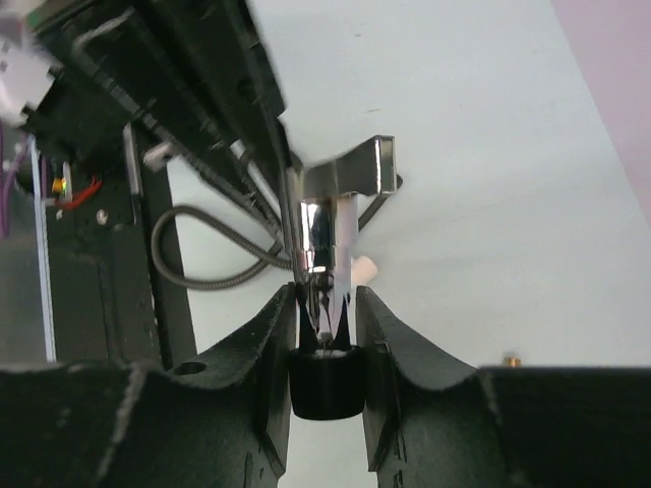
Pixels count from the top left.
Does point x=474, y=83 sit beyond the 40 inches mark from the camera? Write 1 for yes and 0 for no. 0
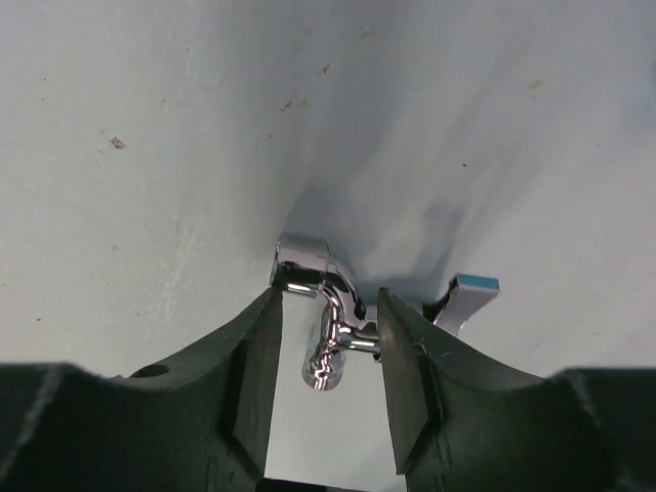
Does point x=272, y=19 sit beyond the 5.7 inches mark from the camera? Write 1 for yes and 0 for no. 0
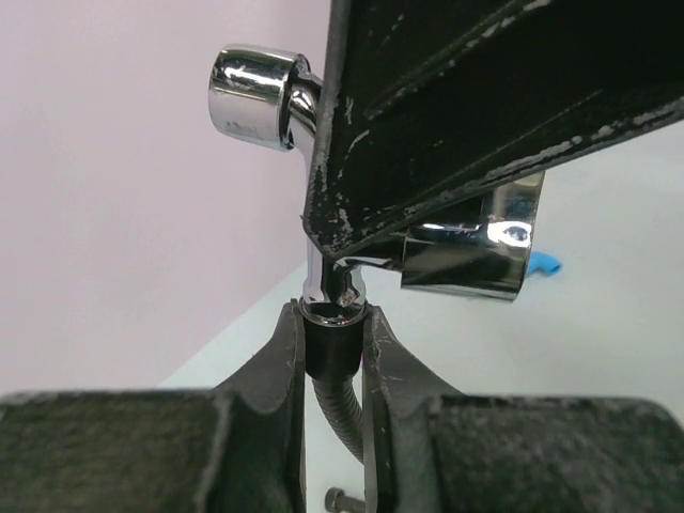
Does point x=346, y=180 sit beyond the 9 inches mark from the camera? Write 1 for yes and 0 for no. 0
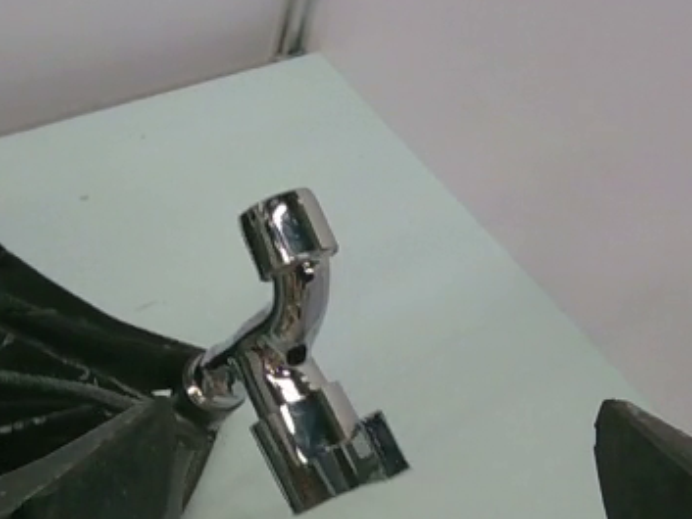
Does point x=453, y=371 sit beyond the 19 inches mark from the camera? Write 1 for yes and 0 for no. 1
